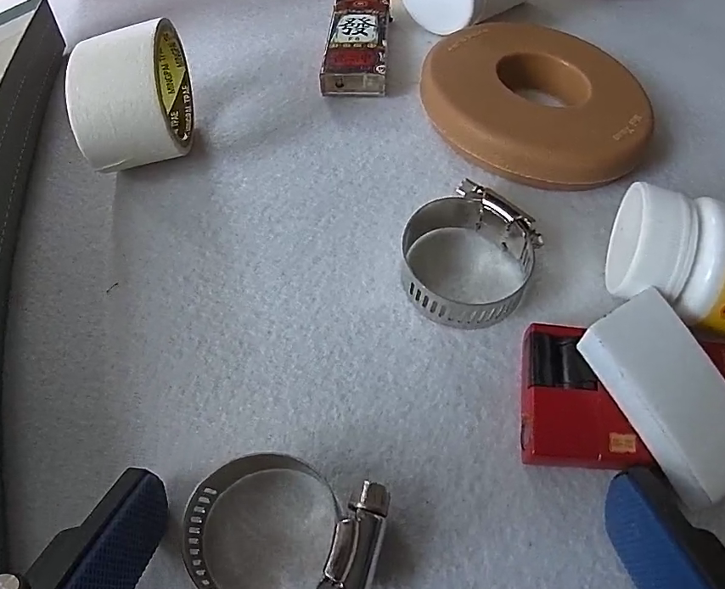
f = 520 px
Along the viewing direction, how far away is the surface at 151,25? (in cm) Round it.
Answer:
Approximately 14 centimeters.
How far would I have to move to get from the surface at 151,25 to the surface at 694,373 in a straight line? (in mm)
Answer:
About 176 millimeters, straight-line.
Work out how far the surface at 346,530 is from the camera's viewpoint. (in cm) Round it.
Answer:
10 centimeters or so.
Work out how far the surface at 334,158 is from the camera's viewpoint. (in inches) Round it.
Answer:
Roughly 7 inches from the viewpoint.
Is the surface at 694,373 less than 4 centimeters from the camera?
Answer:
no
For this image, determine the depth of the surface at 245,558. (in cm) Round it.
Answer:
10 centimeters, roughly.
